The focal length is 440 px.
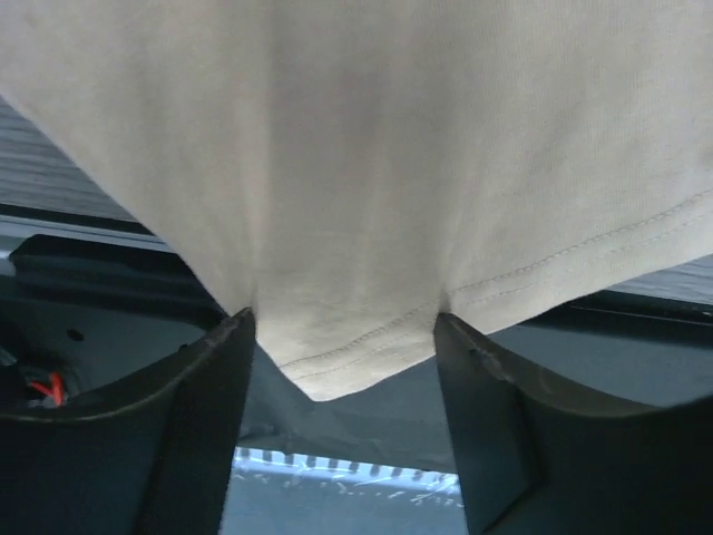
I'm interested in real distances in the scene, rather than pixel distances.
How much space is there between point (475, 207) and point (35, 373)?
6.88 inches

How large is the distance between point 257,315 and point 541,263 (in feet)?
0.312

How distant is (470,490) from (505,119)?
0.093 m

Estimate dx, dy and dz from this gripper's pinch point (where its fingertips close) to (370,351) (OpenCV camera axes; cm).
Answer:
(0.8, 1.2, 1.1)

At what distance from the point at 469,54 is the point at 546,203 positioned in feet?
0.154

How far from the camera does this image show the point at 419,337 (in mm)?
154

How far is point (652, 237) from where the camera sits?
0.415ft

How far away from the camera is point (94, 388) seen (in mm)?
178

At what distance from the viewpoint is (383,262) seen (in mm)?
137

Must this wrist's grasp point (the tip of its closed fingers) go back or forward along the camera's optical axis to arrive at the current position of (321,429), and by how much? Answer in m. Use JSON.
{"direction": "forward", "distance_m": 0.050}

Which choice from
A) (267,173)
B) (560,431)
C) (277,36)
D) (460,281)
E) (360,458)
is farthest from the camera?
(360,458)

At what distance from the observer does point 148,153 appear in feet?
0.385

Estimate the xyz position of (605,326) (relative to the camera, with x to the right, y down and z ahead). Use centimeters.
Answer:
(8.5, 1.9, 14.9)

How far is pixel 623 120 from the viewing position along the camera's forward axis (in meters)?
0.106

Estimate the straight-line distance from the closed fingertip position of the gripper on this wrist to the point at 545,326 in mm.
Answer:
68

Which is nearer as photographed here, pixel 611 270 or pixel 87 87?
pixel 87 87

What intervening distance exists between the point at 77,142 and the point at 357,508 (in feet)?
0.755

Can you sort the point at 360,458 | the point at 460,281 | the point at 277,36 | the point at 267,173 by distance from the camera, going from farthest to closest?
1. the point at 360,458
2. the point at 460,281
3. the point at 267,173
4. the point at 277,36

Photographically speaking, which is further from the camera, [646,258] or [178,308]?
[178,308]

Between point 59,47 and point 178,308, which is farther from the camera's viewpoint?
point 178,308

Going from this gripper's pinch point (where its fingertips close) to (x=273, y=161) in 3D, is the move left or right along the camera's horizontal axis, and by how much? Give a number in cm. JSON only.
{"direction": "left", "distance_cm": 1.9}

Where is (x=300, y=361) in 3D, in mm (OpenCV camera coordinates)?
(-22, 35, 166)

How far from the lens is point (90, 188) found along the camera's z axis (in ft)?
0.414

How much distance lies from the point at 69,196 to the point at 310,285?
0.076m

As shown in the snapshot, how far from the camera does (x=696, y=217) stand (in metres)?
0.122

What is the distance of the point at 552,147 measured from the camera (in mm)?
111

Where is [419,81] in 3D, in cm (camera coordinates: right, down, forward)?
(1.5, -4.4, 10.2)
